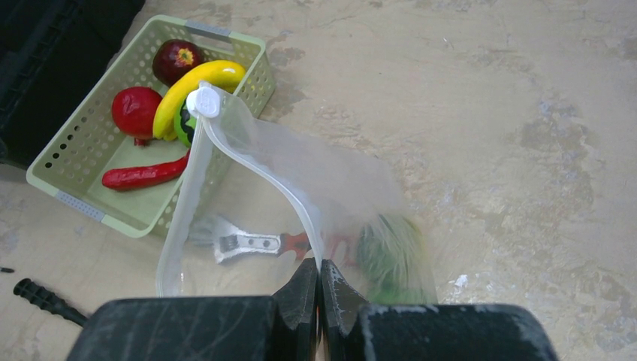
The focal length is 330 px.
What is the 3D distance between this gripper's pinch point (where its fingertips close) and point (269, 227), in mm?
280

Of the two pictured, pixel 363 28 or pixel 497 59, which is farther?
pixel 363 28

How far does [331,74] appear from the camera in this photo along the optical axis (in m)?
0.501

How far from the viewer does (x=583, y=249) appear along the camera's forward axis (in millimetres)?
358

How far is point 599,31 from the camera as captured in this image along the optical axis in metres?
0.459

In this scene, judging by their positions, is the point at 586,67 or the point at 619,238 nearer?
the point at 619,238

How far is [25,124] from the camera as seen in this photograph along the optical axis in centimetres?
44.5

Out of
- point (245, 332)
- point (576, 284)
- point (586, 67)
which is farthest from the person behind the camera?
point (586, 67)

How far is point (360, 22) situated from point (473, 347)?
578 mm

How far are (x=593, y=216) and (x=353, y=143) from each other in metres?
0.295

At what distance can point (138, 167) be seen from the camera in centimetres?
45.9

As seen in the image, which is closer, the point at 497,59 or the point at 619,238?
the point at 619,238

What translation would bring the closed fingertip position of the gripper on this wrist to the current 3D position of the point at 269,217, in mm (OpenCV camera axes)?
(-69, 7, 277)

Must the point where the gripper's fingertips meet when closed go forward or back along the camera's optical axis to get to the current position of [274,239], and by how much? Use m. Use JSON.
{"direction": "forward", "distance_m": 0.262}

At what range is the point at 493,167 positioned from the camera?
1.338 ft

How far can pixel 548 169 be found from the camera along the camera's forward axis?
397 mm

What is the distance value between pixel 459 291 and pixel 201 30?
1.596 feet

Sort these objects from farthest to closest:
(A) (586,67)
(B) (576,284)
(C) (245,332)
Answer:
(A) (586,67) → (B) (576,284) → (C) (245,332)

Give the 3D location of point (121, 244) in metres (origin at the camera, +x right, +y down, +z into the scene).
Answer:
(-0.280, 0.082, 0.446)

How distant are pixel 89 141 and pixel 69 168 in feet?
0.148

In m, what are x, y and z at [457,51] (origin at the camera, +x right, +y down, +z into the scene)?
(0.198, -0.198, 0.482)

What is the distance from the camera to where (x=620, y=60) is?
17.21 inches

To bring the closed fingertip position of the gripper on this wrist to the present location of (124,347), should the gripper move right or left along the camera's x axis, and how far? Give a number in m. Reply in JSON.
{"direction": "left", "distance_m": 0.016}

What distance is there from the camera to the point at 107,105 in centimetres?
46.9

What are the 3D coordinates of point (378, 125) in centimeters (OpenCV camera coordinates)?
(7.5, -8.3, 45.5)

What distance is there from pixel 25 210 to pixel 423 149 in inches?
23.48

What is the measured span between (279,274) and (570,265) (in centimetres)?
32.7
